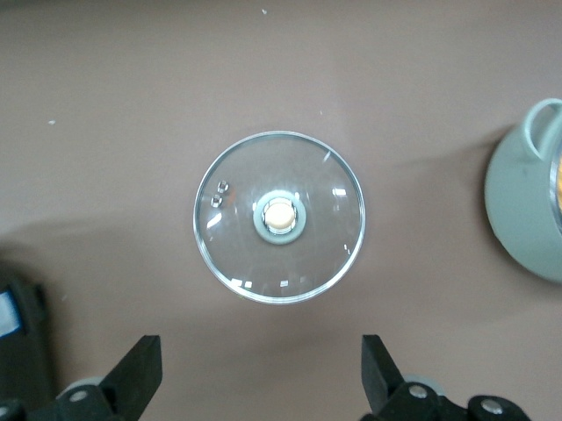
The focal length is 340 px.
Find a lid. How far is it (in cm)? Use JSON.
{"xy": [279, 212], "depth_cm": 44.3}
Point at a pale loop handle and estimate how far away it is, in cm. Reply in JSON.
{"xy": [536, 145], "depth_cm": 39.6}
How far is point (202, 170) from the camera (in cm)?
48.0
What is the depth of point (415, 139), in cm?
49.5
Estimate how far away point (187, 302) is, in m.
0.472
